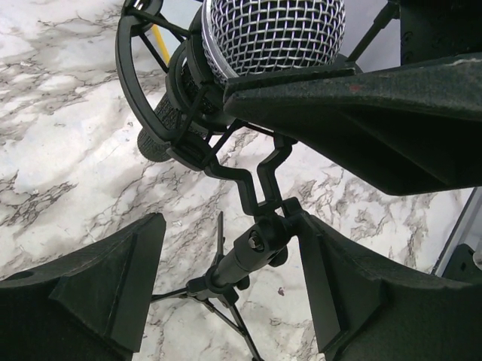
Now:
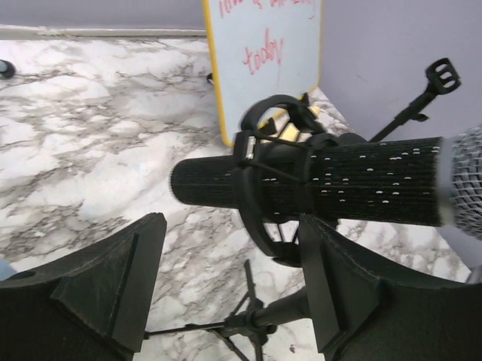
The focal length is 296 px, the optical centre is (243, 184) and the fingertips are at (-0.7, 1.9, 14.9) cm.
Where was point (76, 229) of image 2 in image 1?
[14, 204]
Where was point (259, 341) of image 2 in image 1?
[228, 301]
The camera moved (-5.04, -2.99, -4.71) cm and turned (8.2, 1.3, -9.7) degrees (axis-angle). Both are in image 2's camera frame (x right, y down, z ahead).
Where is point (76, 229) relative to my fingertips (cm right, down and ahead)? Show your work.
Same point in image 1: (14, 204)
Lens distortion: small
With the camera's turn undone = (14, 204) rotated by (-8.2, -1.3, 9.7) degrees = (-3, 207)
Parallax in x = -3 − 76 = -79 px
Pixels from centre = -3 − 243 = -246 px
Depth = (focal length × move right − pixels from centre × move ahead) / parallax = (296 × (-5.04) − (-246) × (-4.71)) / (-79) = (-1491.84 − 1158.66) / (-79) = -2650.5 / (-79) = 33.6 cm
Right of the camera ≈ -19.2 cm
Down from the camera ≈ 5.2 cm
Offset = (right, down, depth) − fingertips = (-19.2, 5.2, 33.6) − (-0.7, 1.9, 14.9) = (-18.5, 3.3, 18.7) cm
Between the fingers? no
